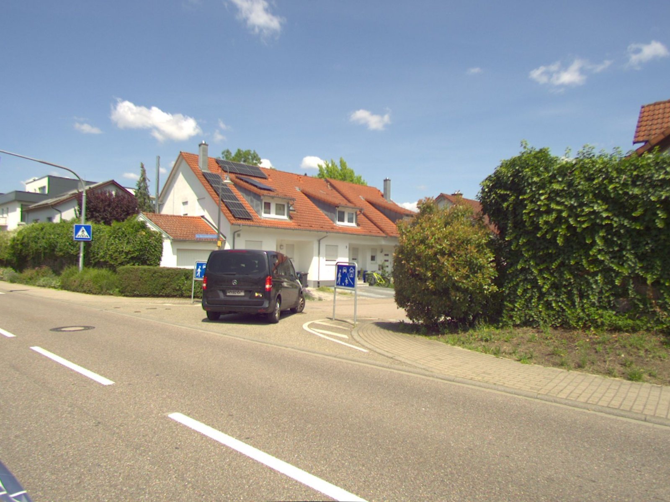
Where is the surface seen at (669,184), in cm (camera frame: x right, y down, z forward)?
(504, -98, 655)

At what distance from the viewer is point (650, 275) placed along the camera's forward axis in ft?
22.7

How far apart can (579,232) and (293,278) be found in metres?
7.90

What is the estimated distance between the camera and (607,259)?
7140mm

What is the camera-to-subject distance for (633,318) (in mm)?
6971

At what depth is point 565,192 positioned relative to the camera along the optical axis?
7385mm

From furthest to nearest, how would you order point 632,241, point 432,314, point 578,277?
point 432,314 → point 578,277 → point 632,241

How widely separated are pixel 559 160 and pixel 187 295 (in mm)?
14429

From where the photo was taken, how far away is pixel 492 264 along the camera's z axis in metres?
8.22

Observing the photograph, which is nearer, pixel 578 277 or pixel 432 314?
pixel 578 277

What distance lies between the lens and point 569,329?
290 inches

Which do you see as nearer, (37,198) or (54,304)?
(54,304)

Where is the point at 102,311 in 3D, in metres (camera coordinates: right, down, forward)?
(-7.01, 1.78, 12.26)

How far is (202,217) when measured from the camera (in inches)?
967

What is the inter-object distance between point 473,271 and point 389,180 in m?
29.5

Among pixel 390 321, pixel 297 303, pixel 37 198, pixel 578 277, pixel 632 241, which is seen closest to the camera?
pixel 632 241

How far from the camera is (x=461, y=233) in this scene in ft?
27.0

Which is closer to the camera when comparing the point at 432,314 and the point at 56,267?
the point at 432,314

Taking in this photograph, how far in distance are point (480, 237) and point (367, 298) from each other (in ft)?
48.5

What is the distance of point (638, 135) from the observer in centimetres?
1488

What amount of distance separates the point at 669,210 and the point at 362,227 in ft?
76.1

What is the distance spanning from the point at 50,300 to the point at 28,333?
29.3 feet

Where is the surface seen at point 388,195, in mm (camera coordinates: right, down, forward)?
(4707, -4782, 37003)
